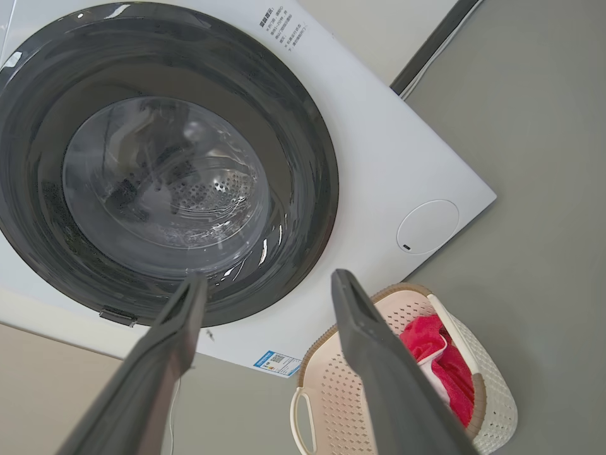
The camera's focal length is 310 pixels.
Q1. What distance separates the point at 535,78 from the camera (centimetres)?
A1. 59.6 centimeters

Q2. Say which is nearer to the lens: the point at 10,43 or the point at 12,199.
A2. the point at 10,43

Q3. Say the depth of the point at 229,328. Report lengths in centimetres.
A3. 61.4 centimeters

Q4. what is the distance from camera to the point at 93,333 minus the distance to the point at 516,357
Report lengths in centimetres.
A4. 75.9 centimeters

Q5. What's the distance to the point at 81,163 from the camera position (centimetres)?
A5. 39.1 centimeters

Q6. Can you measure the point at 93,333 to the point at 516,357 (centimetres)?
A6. 143.2 centimeters

